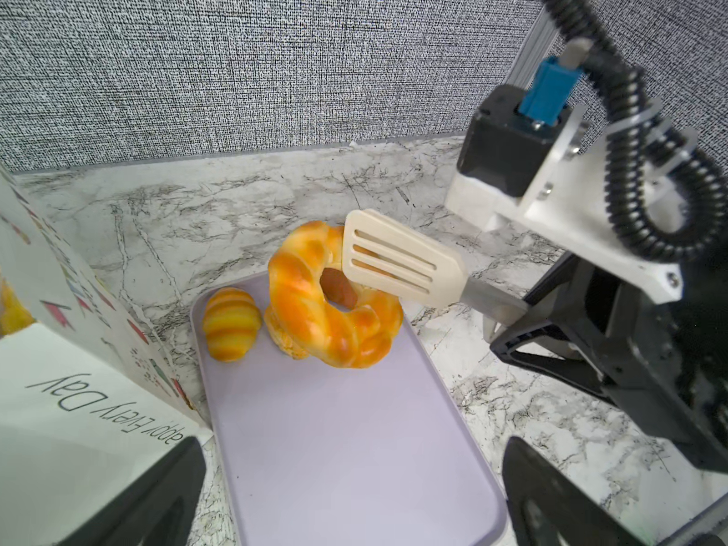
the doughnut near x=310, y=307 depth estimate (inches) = 7.5
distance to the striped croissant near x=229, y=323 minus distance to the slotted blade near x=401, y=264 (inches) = 5.3
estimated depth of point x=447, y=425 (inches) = 14.8
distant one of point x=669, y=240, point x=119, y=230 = point x=119, y=230
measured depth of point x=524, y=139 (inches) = 4.6
